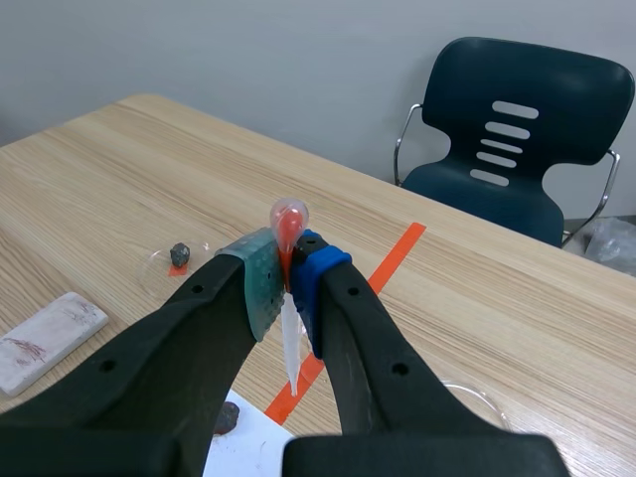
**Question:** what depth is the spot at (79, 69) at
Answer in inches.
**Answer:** Around 38.9 in.

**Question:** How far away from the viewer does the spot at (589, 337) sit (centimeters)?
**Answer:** Around 41.1 cm.

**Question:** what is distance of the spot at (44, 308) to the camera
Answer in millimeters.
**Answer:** Around 405 mm.

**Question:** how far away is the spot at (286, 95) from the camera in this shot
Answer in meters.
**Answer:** Around 1.087 m.

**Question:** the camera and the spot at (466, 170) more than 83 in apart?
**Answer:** No.

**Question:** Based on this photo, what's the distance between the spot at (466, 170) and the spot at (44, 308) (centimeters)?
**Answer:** Around 103.8 cm.

